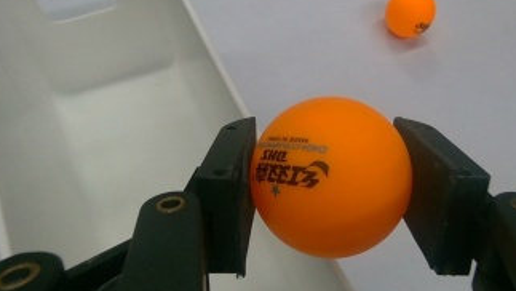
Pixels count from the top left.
For the printed ball seen at column 331, row 175, is its width over 60 millimeters? (Y/N) -> N.
Which of the two, the printed ball seen at column 331, row 175 or the small ball seen at column 411, row 11, is further from the camera? -> small ball
What is the direct line distance between the small ball seen at column 411, row 11 and the printed ball seen at column 331, row 175? Give it in mm. -> 242
